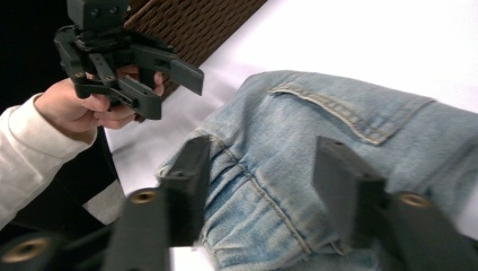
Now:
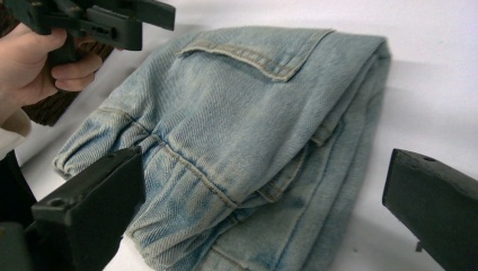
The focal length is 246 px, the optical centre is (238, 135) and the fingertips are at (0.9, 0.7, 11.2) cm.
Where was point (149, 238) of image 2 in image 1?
[230, 260]
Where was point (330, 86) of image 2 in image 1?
[423, 161]
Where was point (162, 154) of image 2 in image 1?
[249, 186]
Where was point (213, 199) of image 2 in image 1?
[293, 243]
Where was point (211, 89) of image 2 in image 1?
[301, 136]
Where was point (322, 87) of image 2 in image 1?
[415, 160]
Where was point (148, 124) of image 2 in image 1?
[237, 154]
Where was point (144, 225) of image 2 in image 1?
[228, 247]
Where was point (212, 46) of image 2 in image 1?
[305, 93]
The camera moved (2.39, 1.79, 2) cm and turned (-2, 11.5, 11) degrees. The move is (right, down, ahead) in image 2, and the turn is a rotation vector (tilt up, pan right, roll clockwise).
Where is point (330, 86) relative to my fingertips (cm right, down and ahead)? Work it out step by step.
Match in image 1: (423, 161)
Lens distortion: small
Corrected for the turn = (423, 161) rotated by (2, -11.5, -11) degrees = (356, 123)
Parallax in y = 123 - 86 = 37 px
Pixels from centre = 123 - 135 = -12 px
Depth = (focal length · move down - pixels from centre · move ahead) / parallax = (246 · 1.79 - (-12) · 2) / 37 = (440.34 - (-24)) / 37 = 464.34 / 37 = 12.5 cm
Right of the camera = (x - centre x) · depth / focal length = (330 - 238) · 12.5 / 246 = 4.7 cm
Down from the camera = (y - centre y) · depth / focal length = (86 - 135) · 12.5 / 246 = -2.5 cm
From the fingertips = (right, down, depth) - fingertips = (4.7, -2.5, 12.5) - (0.9, 0.7, 11.2) = (3.8, -3.2, 1.3) cm
If I closed now, would that point be between the fingertips? no
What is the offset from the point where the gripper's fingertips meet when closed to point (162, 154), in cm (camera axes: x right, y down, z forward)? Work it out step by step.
Match in image 1: (249, 186)
Lens distortion: small
Corrected for the turn = (249, 186) rotated by (2, -11.5, -11) degrees = (208, 179)
Parallax in x = 208 - 162 = 46 px
Pixels from centre = 208 - 238 = -30 px
Depth = (focal length · move right - pixels from centre · move ahead) / parallax = (246 · 2.39 - (-30) · 2) / 46 = (587.94 - (-60)) / 46 = 647.94 / 46 = 14.1 cm
Right of the camera = (x - centre x) · depth / focal length = (162 - 238) · 14.1 / 246 = -4.4 cm
Down from the camera = (y - centre y) · depth / focal length = (154 - 135) · 14.1 / 246 = 1.1 cm
From the fingertips = (right, down, depth) - fingertips = (-4.4, 1.1, 14.1) - (0.9, 0.7, 11.2) = (-5.3, 0.4, 2.9) cm
If I closed now, would that point be between the fingertips? no
